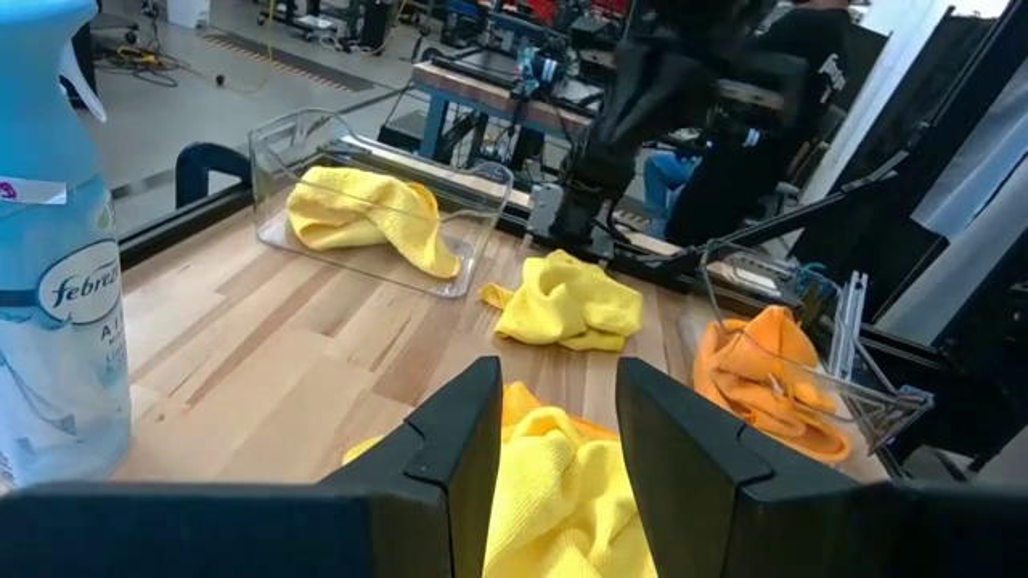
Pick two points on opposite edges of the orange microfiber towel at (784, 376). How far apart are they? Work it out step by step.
Physical size ≈ 13.4 cm
Edge pixels: (707, 330), (834, 406)
Size in pixels = √((834 − 707)² + (406 − 330)²) = 148 px
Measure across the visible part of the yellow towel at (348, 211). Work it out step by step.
Physical size ≈ 14.8 cm
Edge pixels: (288, 198), (438, 232)
Size in pixels = √((438 − 288)² + (232 − 198)²) = 154 px
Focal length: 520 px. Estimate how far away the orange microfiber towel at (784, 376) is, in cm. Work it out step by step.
Distance from the camera = focal length × physical size ÷ size in pixels = 520 × 13.4 ÷ 148 = 47.1 cm
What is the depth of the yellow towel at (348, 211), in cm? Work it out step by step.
Distance from the camera = focal length × physical size ÷ size in pixels = 520 × 14.8 ÷ 154 = 50.0 cm
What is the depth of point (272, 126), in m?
0.538
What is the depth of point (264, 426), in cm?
34.9
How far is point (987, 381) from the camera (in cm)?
71.9
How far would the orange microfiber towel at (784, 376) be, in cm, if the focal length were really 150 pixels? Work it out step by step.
Distance from the camera = focal length × physical size ÷ size in pixels = 150 × 13.4 ÷ 148 = 13.6 cm
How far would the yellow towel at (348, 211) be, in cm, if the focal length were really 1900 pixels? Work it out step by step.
Distance from the camera = focal length × physical size ÷ size in pixels = 1900 × 14.8 ÷ 154 = 182.6 cm
